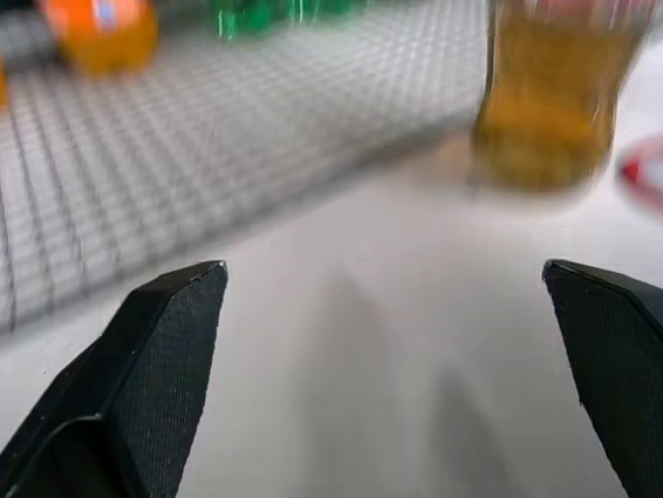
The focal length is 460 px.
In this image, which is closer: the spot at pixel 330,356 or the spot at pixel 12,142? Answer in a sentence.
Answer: Of the spot at pixel 12,142 and the spot at pixel 330,356, the one nearer the lens is the spot at pixel 330,356.
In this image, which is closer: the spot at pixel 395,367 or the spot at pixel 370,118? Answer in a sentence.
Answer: Of the spot at pixel 370,118 and the spot at pixel 395,367, the one nearer the lens is the spot at pixel 395,367.
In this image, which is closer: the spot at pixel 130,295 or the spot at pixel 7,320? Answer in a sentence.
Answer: Of the spot at pixel 7,320 and the spot at pixel 130,295, the one nearer the lens is the spot at pixel 130,295.
